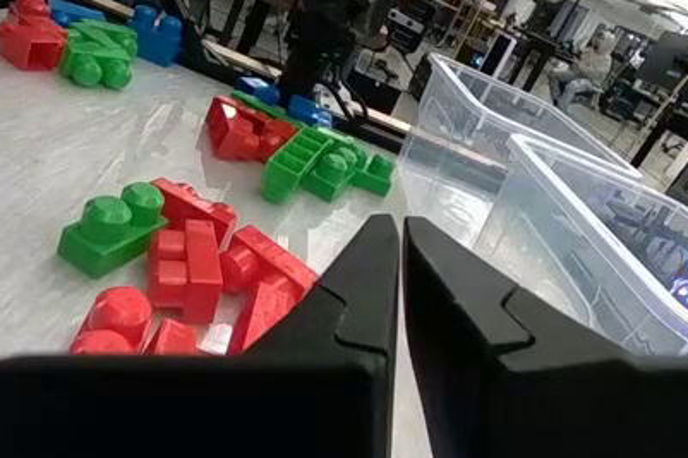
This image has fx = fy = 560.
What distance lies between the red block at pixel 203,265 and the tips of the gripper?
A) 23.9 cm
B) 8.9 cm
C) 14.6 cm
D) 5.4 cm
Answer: A
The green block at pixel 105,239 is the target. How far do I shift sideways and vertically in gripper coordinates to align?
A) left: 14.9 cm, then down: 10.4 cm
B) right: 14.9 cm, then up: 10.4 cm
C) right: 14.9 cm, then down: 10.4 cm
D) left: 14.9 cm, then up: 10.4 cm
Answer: A
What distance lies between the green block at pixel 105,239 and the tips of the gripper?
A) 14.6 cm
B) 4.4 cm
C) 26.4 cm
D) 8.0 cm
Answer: C
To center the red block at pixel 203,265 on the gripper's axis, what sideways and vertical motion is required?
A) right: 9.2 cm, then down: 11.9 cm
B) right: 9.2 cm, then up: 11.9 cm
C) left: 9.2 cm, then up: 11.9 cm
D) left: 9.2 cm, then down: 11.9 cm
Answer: D
